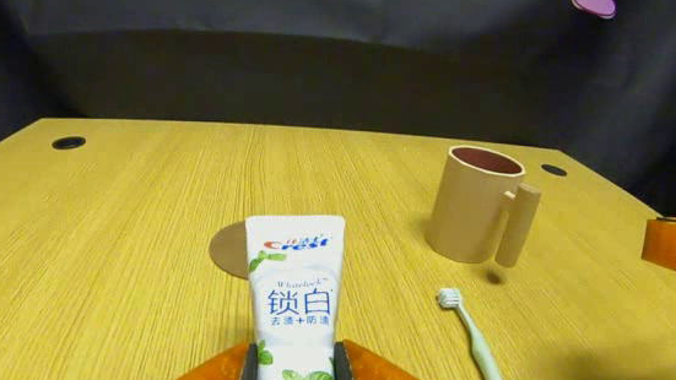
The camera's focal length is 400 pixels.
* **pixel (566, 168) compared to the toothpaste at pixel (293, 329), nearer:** the toothpaste at pixel (293, 329)
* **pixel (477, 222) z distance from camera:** 0.315 m
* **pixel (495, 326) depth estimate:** 0.258 m
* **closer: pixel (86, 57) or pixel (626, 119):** pixel (86, 57)
